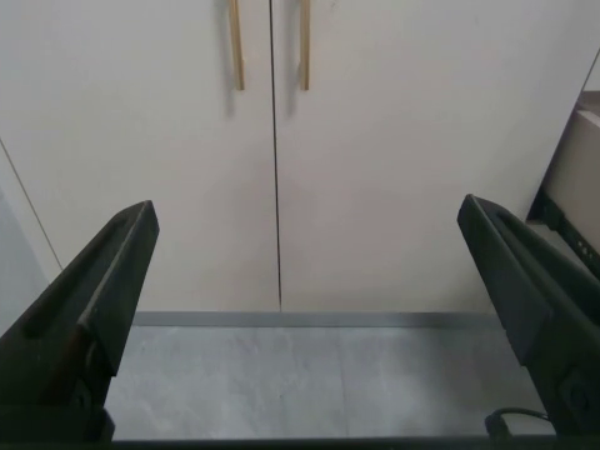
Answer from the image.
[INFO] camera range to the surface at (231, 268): 77 centimeters
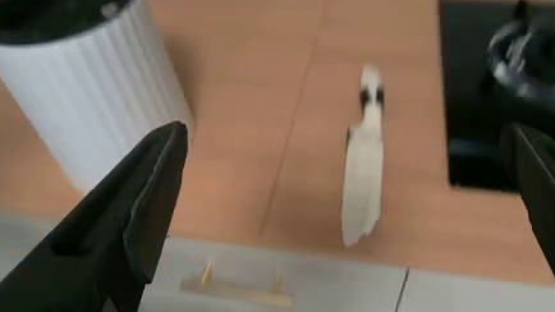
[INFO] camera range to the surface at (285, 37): 65 centimeters
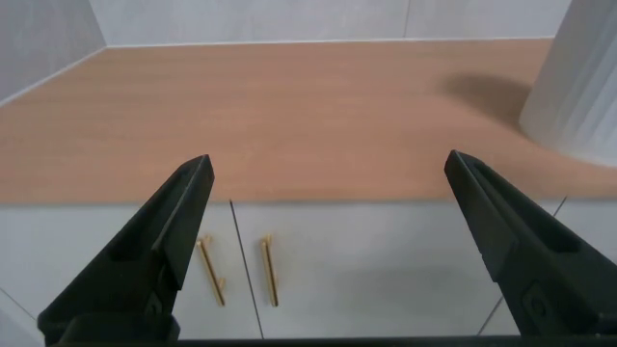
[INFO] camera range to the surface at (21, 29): 60 centimeters
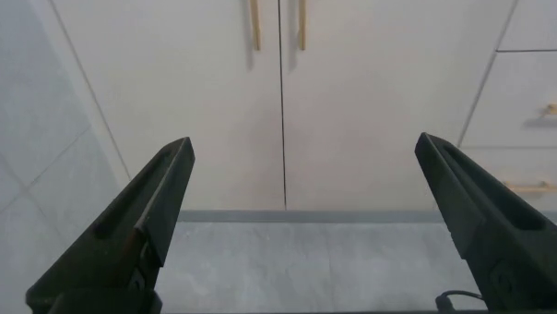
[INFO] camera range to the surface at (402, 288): 79 centimeters
